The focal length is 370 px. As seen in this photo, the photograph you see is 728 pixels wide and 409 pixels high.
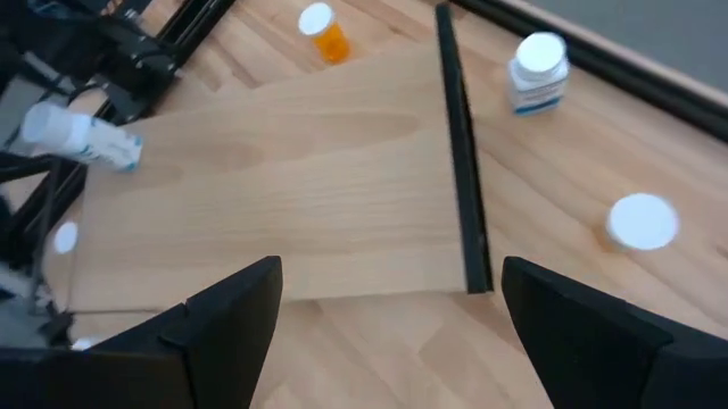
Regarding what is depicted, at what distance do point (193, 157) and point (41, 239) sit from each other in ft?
1.631

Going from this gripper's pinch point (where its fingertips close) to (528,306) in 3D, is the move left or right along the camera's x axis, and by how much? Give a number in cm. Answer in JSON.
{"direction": "right", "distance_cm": 3.2}

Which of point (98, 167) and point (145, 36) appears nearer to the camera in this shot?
point (98, 167)

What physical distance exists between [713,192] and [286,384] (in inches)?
18.33

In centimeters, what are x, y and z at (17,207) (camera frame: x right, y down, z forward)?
(-64.5, 0.3, 68.5)

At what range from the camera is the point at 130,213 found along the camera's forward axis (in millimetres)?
367

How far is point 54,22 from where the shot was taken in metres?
0.460

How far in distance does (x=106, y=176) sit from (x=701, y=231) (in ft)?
1.902

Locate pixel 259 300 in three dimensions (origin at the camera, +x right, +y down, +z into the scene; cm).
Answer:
(-2.4, 2.3, 8.8)

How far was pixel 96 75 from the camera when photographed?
21.56 inches

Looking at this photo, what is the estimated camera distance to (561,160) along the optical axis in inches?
14.74

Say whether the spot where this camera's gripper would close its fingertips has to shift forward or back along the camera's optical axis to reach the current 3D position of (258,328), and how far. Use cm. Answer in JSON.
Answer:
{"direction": "back", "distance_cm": 2.1}

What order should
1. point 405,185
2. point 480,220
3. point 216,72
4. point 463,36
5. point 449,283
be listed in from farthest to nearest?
point 216,72 > point 463,36 > point 405,185 > point 449,283 > point 480,220

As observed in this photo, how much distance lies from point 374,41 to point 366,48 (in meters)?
0.014

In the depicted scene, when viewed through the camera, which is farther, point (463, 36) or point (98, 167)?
point (463, 36)

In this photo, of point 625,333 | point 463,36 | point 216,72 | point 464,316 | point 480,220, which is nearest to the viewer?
point 625,333

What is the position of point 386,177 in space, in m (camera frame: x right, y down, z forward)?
(0.019, -0.021, 0.278)

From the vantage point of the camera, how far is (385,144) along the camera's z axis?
0.932 feet

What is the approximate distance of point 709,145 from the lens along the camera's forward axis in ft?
1.091

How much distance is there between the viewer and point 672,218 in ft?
0.907

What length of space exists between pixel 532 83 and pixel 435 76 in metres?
0.120

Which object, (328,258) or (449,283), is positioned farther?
(328,258)

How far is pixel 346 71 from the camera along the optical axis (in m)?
0.312

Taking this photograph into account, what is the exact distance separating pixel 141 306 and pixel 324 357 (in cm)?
19.5

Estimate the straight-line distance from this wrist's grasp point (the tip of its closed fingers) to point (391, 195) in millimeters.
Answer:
166

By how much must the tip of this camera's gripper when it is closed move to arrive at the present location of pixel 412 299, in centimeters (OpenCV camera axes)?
(4.4, 8.2, 28.7)

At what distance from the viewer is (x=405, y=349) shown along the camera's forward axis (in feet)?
1.266
